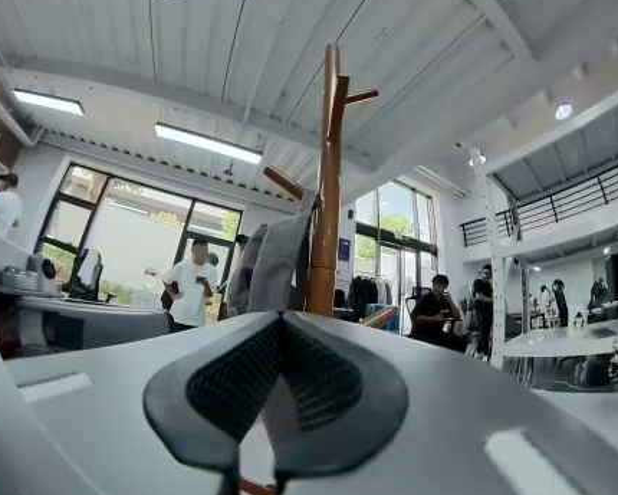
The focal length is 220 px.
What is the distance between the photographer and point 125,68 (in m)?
1.23

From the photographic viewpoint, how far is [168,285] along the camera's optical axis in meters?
1.90

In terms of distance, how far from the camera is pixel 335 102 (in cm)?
25.6

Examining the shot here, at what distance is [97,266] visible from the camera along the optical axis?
2367 mm

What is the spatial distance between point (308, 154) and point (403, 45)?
65.57 inches

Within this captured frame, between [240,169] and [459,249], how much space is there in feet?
21.52

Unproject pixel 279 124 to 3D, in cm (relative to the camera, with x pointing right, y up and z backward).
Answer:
(-28.6, 126.7, -199.9)

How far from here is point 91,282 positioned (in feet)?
7.34

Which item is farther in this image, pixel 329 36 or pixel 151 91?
pixel 151 91

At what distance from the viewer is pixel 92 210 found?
8.947 feet

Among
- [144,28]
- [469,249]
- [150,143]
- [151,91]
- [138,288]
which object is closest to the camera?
[144,28]

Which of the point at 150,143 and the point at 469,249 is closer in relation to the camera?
the point at 150,143

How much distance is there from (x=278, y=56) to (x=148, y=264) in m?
3.65

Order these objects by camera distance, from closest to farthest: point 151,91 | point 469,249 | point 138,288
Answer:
1. point 151,91
2. point 138,288
3. point 469,249

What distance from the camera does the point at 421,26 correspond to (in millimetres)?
961

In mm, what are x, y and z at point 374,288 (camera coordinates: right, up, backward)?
(1320, -841, -4423)

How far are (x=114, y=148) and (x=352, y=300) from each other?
202.44 inches

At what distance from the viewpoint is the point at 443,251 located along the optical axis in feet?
19.32

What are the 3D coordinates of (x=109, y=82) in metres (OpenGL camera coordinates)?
(-1.961, 1.567, -1.221)

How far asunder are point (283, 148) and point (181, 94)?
4.415ft

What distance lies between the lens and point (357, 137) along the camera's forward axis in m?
2.21

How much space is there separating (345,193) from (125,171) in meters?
3.83
